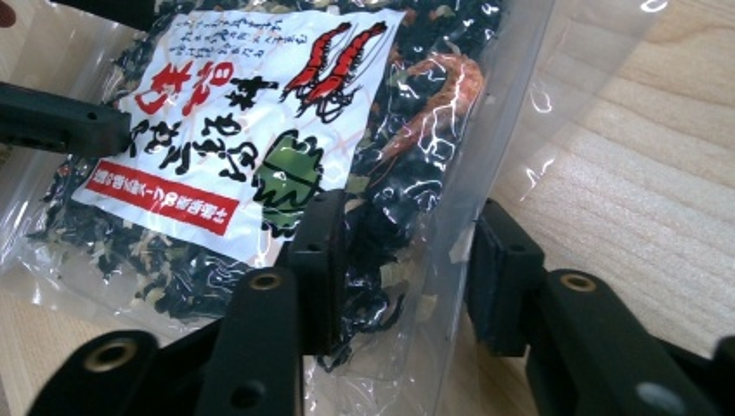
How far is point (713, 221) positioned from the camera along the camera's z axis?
0.098 meters

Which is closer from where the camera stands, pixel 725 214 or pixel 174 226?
pixel 725 214

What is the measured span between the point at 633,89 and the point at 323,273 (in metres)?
0.112

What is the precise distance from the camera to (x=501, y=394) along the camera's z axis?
10.2cm

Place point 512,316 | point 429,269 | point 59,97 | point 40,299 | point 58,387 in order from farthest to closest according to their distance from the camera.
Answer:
point 40,299 → point 59,97 → point 429,269 → point 512,316 → point 58,387

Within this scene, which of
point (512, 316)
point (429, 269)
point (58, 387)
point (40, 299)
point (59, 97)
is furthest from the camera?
point (40, 299)

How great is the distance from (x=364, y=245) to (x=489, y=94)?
57 mm

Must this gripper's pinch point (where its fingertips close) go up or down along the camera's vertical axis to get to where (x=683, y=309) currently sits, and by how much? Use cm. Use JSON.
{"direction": "down", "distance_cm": 1.9}

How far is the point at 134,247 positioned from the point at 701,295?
17.5 cm

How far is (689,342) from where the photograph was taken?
0.301 ft

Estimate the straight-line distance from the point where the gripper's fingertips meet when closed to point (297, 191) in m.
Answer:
0.035

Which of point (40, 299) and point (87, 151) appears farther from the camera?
point (40, 299)

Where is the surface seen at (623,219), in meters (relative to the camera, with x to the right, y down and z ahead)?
(0.072, 0.003, 0.105)

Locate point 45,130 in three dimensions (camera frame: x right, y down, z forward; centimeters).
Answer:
(-11.0, -2.6, 12.8)

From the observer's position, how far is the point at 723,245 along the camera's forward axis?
0.314ft

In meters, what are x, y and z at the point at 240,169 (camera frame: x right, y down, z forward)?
(-0.044, -0.014, 0.132)

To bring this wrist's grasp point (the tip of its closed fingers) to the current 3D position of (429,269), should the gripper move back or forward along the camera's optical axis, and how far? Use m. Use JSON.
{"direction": "back", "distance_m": 0.017}

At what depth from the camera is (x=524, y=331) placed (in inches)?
2.96

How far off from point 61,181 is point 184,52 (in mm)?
76

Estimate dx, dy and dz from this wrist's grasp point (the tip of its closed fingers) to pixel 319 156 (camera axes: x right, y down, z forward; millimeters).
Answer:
(-24, -23, 11)

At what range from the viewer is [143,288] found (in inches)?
4.84

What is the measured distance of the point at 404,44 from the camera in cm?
13.0

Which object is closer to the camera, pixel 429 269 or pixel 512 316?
pixel 512 316

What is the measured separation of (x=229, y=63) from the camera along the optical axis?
0.149 metres

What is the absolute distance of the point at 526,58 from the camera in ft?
0.384

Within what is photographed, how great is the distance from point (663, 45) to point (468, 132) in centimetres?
7.3

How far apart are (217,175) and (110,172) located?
0.051 m
